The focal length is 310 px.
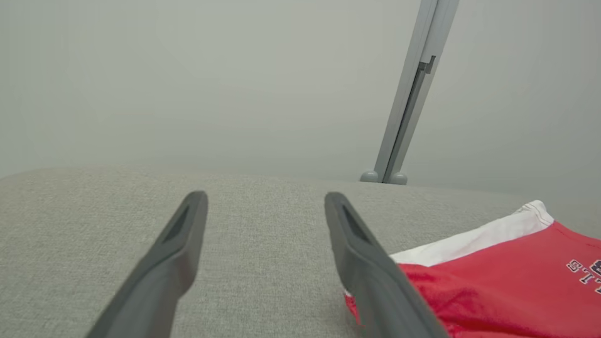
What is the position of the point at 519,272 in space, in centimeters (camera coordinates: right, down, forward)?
(18.4, 8.7, 26.7)

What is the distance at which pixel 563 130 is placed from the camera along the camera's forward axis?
2.358 ft

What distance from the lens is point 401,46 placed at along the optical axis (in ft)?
2.007

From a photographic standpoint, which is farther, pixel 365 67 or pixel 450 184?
pixel 450 184

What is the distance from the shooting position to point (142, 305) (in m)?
0.061

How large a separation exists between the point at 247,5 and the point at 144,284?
23.57 inches

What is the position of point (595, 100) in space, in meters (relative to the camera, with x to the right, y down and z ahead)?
(0.632, -0.147, 0.687)

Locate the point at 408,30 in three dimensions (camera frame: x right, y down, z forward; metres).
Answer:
(0.202, -0.261, 0.600)

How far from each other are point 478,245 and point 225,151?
541mm

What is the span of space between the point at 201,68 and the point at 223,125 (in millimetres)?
124

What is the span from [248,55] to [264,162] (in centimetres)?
23.6

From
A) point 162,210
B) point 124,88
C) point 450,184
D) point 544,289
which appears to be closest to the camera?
point 544,289

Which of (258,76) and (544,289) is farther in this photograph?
(258,76)

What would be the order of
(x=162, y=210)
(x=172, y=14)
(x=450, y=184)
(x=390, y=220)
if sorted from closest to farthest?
1. (x=162, y=210)
2. (x=390, y=220)
3. (x=172, y=14)
4. (x=450, y=184)

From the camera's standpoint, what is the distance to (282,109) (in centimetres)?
65.9

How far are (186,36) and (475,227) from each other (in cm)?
57.1

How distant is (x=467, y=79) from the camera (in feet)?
2.155

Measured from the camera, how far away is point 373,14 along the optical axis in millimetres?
583

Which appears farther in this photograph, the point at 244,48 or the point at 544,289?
the point at 244,48

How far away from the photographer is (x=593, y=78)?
26.12 inches

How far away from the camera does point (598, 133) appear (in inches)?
28.53

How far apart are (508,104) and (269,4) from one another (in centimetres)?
54.0

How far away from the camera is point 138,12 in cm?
55.6
